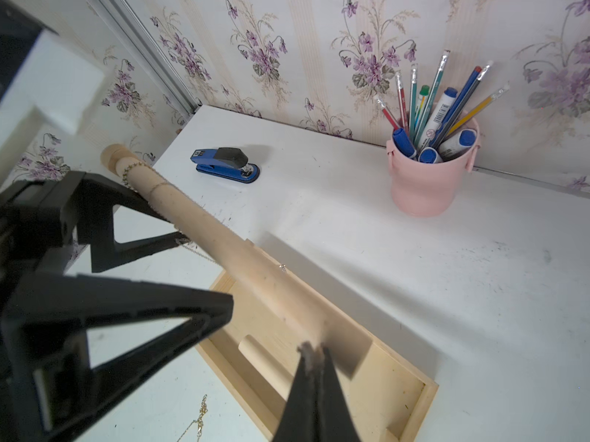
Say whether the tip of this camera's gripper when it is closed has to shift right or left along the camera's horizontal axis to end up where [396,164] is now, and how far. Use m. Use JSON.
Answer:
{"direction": "right", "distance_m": 0.122}

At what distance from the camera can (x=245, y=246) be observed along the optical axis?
13.3 centimetres

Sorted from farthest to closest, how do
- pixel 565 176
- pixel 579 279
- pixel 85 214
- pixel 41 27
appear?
pixel 565 176, pixel 579 279, pixel 85 214, pixel 41 27

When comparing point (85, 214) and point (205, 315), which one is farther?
point (85, 214)

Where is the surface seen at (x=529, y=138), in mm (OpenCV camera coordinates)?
(320, -105, 316)

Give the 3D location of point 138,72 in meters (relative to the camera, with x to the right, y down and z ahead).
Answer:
(-0.367, -0.329, 0.613)

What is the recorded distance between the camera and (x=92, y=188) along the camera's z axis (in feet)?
0.572

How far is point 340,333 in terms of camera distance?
0.100m

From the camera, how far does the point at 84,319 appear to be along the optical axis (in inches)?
3.48

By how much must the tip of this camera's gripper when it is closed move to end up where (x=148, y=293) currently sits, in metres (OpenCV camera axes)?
(-0.068, -0.022, 0.012)

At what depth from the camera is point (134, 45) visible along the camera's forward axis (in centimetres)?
57.6

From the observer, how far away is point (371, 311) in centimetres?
32.8

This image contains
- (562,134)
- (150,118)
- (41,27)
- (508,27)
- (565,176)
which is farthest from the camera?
(150,118)

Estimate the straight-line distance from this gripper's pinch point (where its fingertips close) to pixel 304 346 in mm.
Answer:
6

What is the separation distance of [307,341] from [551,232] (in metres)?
0.380

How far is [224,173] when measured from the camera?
515 mm

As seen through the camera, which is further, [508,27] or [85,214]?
[508,27]

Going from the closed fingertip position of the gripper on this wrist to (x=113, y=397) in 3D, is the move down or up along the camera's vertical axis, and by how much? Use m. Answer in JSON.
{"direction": "down", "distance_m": 0.019}

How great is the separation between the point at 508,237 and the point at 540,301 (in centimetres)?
7.8

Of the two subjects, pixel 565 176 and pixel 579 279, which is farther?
pixel 565 176

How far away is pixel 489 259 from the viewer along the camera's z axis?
1.009 ft

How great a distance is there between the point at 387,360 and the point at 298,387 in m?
0.272

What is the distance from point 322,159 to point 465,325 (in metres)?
0.329

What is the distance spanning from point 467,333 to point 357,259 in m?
0.155

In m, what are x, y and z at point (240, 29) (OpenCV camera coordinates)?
(-0.093, -0.310, 0.436)

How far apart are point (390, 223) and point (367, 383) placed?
204mm

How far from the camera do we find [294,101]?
49.9cm
